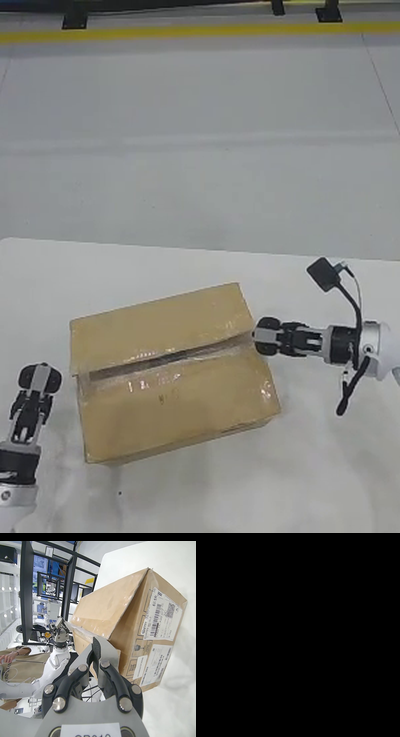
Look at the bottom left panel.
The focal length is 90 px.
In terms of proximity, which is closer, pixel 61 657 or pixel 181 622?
pixel 181 622

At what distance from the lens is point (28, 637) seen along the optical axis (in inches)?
31.13

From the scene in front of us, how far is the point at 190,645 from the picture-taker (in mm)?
194

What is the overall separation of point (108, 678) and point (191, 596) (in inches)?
10.62

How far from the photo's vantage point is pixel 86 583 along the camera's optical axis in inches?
73.96

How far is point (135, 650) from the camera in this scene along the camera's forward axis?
0.155 meters

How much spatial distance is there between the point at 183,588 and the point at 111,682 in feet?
0.929

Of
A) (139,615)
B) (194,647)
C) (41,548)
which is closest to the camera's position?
(139,615)

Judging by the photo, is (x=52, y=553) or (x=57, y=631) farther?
(x=52, y=553)

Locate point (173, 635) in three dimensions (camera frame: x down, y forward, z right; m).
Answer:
(-0.007, 0.206, 0.176)

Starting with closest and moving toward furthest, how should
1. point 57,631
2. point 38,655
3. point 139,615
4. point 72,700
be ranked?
1. point 72,700
2. point 139,615
3. point 57,631
4. point 38,655

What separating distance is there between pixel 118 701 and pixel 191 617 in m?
0.254

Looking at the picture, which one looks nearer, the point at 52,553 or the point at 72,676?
the point at 72,676

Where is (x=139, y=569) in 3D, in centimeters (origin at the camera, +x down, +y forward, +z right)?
(-25.2, 31.3, 15.1)

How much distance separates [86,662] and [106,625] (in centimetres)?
8.3

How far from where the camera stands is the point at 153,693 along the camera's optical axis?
10.45 inches

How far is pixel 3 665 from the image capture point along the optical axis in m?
0.738

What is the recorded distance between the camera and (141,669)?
18.2cm

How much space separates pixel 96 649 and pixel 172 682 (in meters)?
0.248

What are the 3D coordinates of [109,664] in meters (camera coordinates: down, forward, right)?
(0.024, 0.083, 0.010)

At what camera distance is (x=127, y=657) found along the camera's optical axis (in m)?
0.152

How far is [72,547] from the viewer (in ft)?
8.468

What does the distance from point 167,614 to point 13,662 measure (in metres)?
1.131
